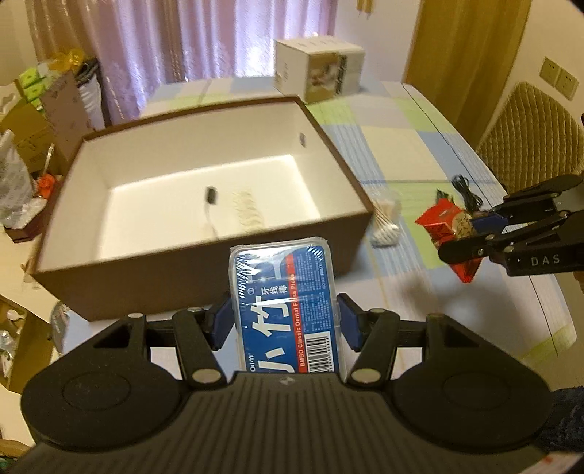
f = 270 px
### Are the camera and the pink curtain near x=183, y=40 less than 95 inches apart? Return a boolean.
True

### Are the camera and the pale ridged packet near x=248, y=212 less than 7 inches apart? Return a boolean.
False

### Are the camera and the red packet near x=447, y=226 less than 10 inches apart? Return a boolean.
True

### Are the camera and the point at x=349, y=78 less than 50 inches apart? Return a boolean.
True

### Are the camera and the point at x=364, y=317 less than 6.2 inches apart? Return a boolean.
True

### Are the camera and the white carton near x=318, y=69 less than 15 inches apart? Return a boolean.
False

